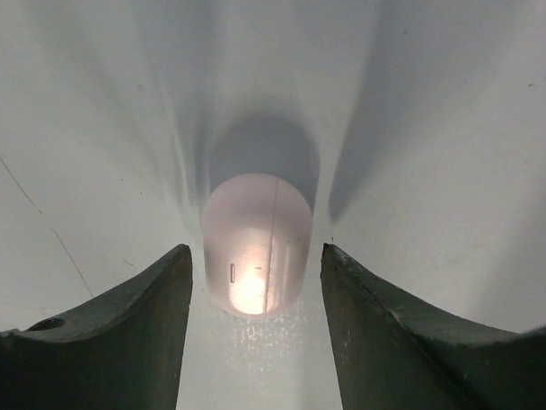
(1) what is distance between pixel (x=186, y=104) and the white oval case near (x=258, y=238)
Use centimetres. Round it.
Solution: 5 centimetres.
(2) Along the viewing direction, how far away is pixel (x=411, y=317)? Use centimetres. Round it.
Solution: 8 centimetres.
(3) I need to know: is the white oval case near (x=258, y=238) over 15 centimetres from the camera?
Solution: No.
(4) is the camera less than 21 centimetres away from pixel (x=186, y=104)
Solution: Yes.
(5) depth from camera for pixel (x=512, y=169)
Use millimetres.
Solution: 135 millimetres.
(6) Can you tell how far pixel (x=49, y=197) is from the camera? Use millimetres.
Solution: 155 millimetres.
